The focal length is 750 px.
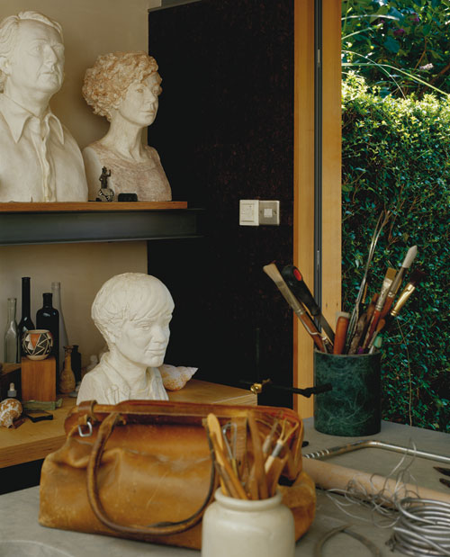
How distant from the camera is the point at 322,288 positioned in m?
3.07

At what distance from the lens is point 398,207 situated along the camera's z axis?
3.54m

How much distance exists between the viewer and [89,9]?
3.42 meters

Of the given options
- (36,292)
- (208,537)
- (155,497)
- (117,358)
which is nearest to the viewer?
(208,537)

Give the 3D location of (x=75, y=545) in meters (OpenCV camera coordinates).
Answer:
(-0.22, 0.39, 1.10)

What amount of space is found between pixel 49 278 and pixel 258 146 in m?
1.09

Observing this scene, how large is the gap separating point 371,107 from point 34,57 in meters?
1.62

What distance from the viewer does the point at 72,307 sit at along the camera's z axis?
11.1 feet

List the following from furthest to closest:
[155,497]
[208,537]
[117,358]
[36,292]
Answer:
[36,292], [117,358], [155,497], [208,537]

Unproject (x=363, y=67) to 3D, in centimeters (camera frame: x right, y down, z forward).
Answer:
(64, -98, 347)

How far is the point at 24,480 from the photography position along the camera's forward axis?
2559 mm

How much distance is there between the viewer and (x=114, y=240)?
3.02 metres

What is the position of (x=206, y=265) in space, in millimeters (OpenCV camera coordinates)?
(-86, -63, 3455)

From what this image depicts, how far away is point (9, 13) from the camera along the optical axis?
10.2 ft

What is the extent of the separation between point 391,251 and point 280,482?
2.49 m

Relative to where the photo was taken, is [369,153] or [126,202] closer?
[126,202]

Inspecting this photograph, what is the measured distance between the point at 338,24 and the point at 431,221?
0.99 m

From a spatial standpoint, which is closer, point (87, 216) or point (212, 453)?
point (212, 453)

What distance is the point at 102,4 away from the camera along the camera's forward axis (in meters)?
3.47

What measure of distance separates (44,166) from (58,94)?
0.55m

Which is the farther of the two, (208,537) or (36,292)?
(36,292)

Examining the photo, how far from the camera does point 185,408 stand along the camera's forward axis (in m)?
1.14

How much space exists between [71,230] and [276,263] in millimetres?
853
